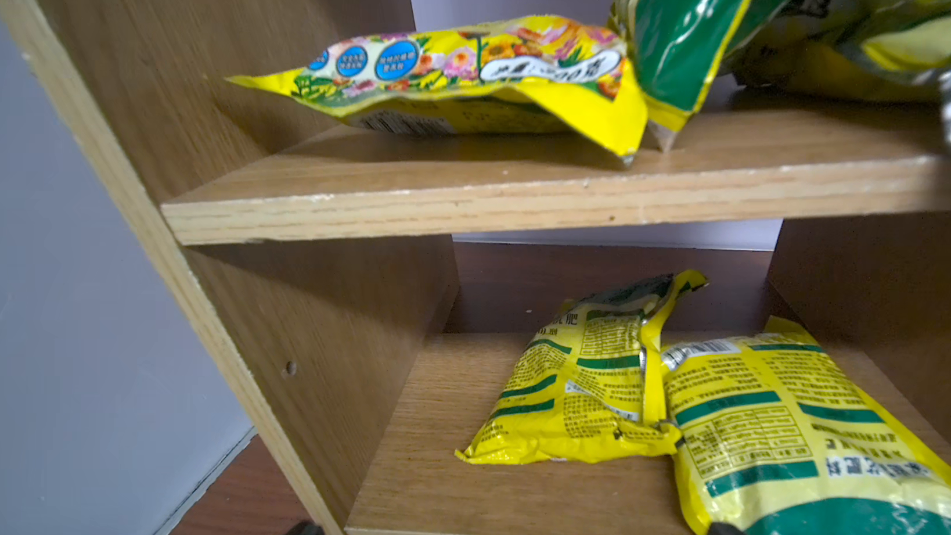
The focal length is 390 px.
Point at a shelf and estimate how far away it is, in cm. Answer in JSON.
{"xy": [554, 196], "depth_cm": 9.2}
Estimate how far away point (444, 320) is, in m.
0.33
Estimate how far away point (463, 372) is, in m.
0.27
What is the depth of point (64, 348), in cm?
22.1
